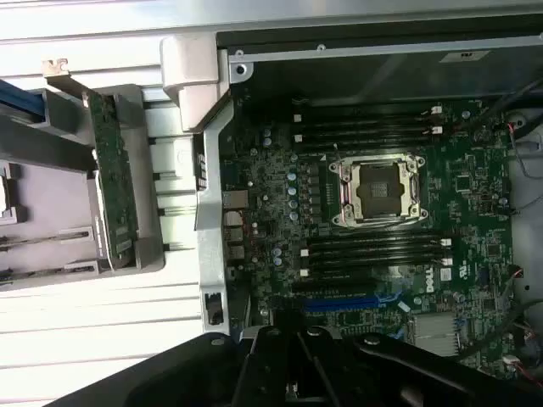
line length the surface at <49, 199> to the surface at <361, 315> (centimeters) ... 35.9
line length the surface at <158, 302> to the surface at <132, 228> (centimeters) ... 8.9
line length the surface at <399, 121> to the surface at <111, 291> (centimeters) ... 36.3
the surface at <158, 302> depth estimate (centimeters) ... 36.7
the surface at <49, 199> camera depth (centimeters) ... 35.6
